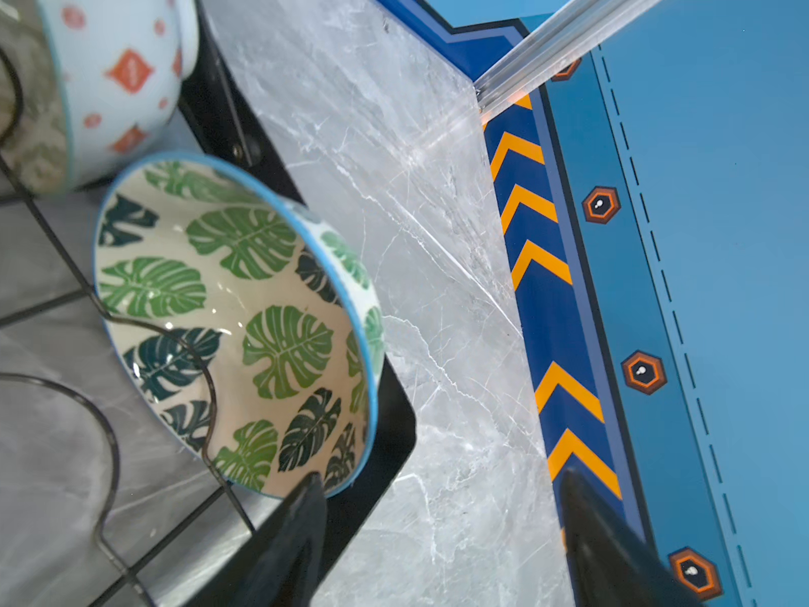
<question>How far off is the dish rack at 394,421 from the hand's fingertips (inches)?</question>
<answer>3.6</answer>
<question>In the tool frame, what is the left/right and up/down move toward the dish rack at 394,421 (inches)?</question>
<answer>1.1 to the left; 1.9 down</answer>
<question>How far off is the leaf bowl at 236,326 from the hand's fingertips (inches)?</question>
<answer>5.2</answer>
